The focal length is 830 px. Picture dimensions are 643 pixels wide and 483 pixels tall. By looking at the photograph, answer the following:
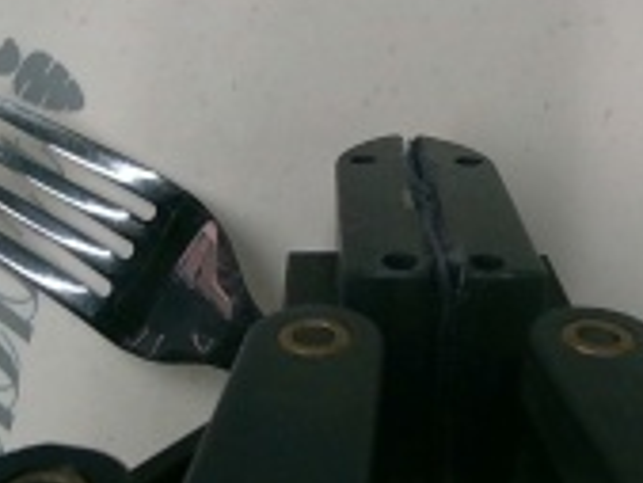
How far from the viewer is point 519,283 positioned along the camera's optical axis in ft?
0.262

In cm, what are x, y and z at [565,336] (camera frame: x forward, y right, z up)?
(7.6, 2.3, -0.9)

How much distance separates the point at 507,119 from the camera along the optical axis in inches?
4.34

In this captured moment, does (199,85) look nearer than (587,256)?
No

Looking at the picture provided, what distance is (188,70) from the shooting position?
12.7 cm

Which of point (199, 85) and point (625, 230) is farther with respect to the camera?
point (199, 85)

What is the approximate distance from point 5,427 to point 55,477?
69mm

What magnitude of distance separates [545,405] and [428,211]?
0.029 metres

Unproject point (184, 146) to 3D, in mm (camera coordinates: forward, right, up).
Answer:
(125, -20, 14)

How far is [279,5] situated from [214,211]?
0.032 metres

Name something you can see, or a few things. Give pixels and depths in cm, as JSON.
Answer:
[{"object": "fork", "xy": [66, 214], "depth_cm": 13.0}]

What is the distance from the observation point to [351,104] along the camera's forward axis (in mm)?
118

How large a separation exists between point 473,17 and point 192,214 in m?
0.049

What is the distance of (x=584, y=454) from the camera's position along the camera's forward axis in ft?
0.211

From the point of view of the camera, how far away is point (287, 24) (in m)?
0.123

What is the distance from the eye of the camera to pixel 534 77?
0.361 ft

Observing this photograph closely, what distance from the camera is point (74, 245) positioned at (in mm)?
128

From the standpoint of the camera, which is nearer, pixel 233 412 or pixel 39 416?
pixel 233 412
